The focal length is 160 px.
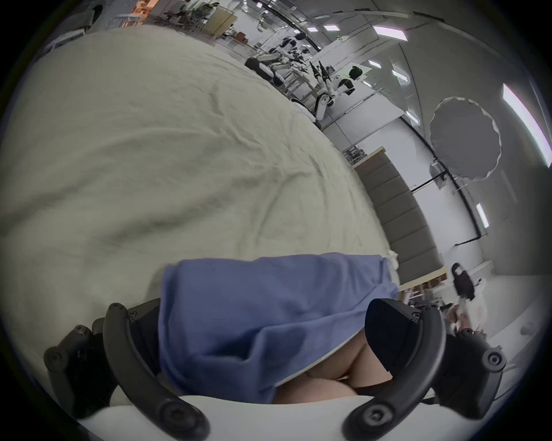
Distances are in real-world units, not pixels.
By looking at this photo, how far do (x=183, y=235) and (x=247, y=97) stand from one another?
401mm

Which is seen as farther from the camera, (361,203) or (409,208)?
(409,208)

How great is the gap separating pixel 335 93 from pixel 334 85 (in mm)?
178

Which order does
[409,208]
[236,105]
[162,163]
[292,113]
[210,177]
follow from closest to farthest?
[162,163], [210,177], [236,105], [292,113], [409,208]

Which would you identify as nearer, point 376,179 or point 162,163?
point 162,163

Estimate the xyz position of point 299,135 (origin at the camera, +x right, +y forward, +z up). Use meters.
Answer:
(0.076, 0.482, 0.281)

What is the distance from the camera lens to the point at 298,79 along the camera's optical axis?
3004 mm

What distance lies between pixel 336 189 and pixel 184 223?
1.495 feet

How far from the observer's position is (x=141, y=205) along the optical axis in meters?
0.090

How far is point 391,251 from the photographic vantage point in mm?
848

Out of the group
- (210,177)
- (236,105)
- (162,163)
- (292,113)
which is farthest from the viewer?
(292,113)

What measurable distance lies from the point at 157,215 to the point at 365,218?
760 millimetres

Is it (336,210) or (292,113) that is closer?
(336,210)

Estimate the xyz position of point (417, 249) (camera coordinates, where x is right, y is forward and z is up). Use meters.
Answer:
(0.976, 0.843, -0.194)

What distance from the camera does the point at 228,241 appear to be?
0.437 feet

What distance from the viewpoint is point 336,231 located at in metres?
0.316

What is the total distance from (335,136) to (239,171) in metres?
3.543

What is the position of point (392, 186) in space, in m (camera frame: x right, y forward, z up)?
(0.941, 1.090, 0.280)

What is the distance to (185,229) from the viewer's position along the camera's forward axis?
10.9 cm

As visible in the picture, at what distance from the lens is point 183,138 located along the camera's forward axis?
14.2cm

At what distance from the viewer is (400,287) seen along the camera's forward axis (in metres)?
0.865

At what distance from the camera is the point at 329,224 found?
0.304 m

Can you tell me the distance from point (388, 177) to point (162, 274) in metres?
1.512
